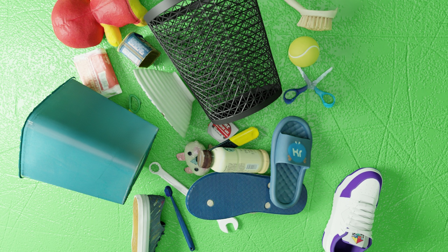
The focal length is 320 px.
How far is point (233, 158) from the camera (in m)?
0.70
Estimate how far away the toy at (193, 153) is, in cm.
77.2
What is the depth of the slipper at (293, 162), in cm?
72.8
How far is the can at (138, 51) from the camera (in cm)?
70.5
